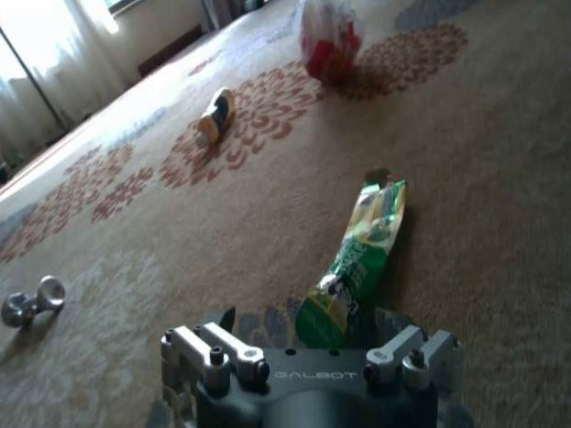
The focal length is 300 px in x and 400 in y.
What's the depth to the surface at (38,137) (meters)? 2.688m
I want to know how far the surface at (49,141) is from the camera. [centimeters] 271.9cm
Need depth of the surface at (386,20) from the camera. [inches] 36.2in
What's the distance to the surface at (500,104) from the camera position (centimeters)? 44.1cm
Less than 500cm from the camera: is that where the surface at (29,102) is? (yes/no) yes
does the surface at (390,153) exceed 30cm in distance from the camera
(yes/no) yes
